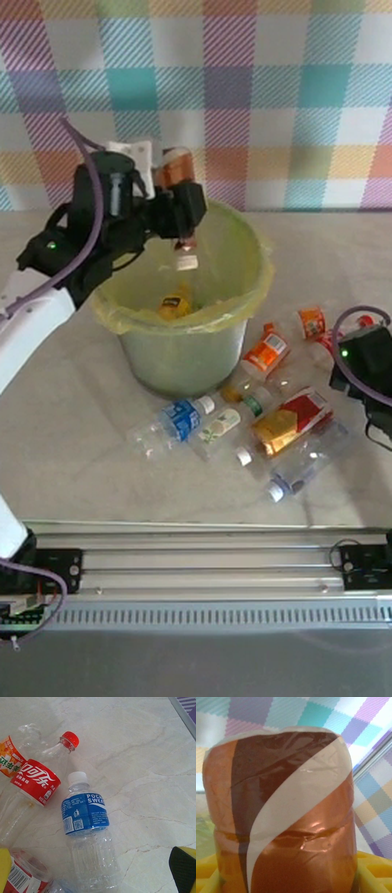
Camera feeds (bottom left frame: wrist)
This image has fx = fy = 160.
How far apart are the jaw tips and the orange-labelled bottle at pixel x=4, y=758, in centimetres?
Around 21.7 cm, I'd say.
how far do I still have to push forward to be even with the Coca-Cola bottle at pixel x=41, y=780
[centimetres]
Around 14.2 cm to go.
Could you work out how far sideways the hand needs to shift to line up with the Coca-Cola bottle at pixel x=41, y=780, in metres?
Just about 0.068 m to the left.
